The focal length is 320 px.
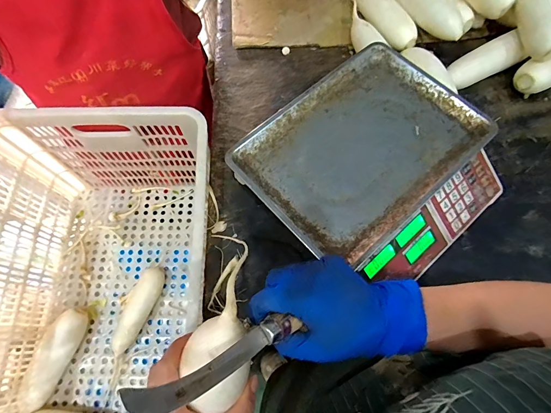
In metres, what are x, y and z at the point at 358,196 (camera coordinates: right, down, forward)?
(0.118, -0.014, 0.463)

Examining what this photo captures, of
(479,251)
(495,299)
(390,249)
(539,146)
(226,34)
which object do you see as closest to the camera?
(495,299)

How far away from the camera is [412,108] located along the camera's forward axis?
516 mm

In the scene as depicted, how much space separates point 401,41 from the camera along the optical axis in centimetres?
62.9

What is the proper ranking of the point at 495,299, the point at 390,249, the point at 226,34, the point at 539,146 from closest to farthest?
1. the point at 495,299
2. the point at 390,249
3. the point at 539,146
4. the point at 226,34

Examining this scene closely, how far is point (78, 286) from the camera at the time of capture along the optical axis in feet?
2.394

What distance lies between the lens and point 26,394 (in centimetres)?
61.2

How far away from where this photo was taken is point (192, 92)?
0.706 metres

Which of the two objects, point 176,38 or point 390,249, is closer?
point 390,249

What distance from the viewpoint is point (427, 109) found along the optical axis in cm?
51.3

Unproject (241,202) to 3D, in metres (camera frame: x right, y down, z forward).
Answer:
(-0.060, -0.006, 0.555)

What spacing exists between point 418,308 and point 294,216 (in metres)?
0.200

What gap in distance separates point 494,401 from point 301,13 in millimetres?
740

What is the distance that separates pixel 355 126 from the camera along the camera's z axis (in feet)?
1.662

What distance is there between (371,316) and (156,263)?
605 mm

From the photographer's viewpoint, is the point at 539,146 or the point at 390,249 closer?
the point at 390,249

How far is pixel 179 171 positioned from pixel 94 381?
48.3 centimetres

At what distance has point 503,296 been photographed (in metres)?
0.305

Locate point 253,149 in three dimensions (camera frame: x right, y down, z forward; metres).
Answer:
(-0.034, -0.086, 0.482)

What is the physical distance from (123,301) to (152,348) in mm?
124

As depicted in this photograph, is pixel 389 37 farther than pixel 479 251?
Yes

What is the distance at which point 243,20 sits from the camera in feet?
2.251

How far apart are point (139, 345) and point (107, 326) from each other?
87mm
